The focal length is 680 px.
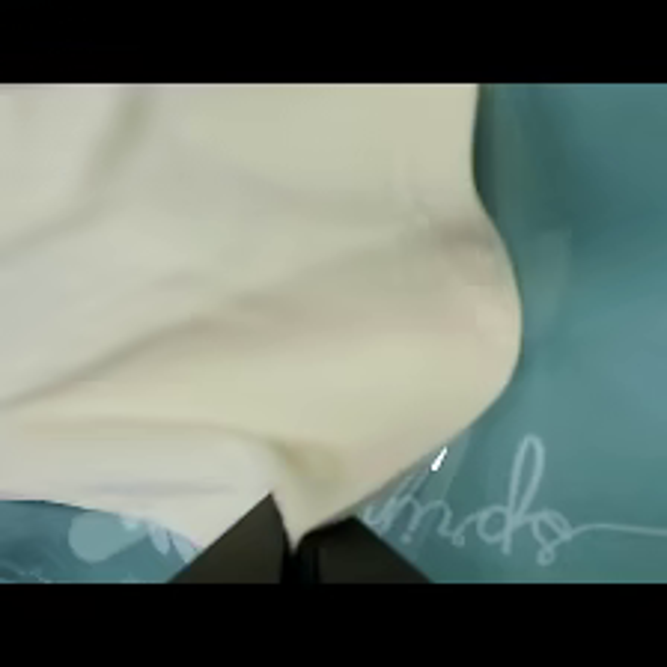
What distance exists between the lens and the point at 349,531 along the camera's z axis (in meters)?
0.156

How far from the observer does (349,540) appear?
0.151 meters

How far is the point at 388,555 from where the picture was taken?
0.145m
